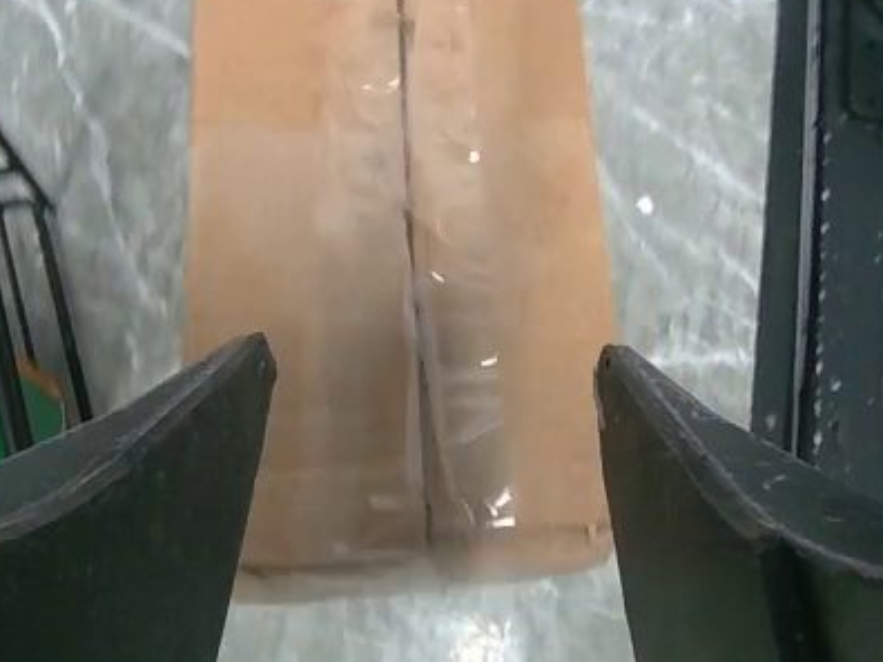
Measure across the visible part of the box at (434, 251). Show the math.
Real size ≈ 9.8 cm
Edge pixels: (188, 251), (605, 251)
Size in the image = 605 - 188 = 417 px
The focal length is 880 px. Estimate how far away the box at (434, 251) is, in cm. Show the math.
Distance = focal length · real size / size in the image = 880 · 9.8 / 417 = 20.7 cm
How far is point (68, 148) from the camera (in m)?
0.414
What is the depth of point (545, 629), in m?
0.405
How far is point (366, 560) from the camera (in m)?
0.181
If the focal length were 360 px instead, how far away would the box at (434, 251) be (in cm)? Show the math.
Distance = focal length · real size / size in the image = 360 · 9.8 / 417 = 8.5 cm
